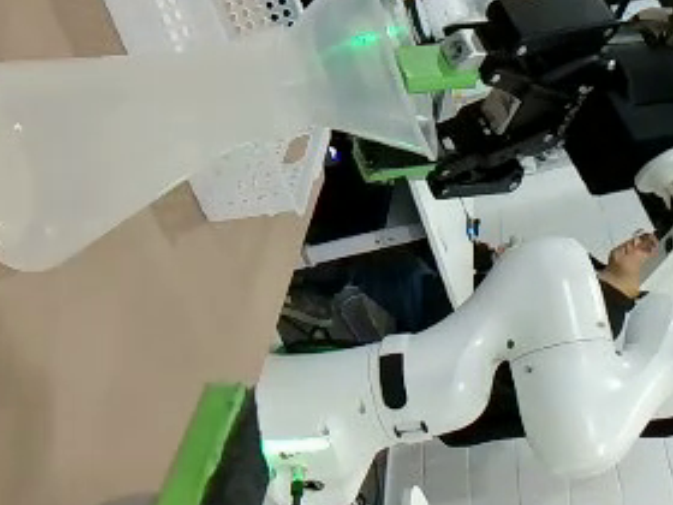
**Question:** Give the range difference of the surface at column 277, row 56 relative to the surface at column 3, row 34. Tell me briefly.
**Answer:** About -0.087 metres.

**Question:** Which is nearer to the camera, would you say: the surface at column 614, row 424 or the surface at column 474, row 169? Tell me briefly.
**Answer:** Closer: the surface at column 474, row 169

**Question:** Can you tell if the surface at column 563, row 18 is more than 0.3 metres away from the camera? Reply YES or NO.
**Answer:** YES

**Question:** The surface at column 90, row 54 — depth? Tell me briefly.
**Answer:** Depth: 0.538 metres.

